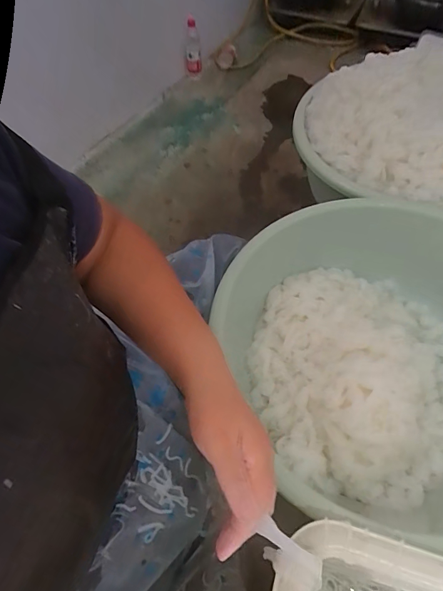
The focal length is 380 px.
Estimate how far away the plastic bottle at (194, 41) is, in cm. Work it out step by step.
Edge pixels: (190, 15), (194, 75)
True span ≈ 25.0 cm
Span in pixels = sqrt((194 - 190)^2 + (75 - 15)^2) = 60 px
Depth = focal length * true span / span in pixels = 380 * 25.0 / 60 = 158.3 cm
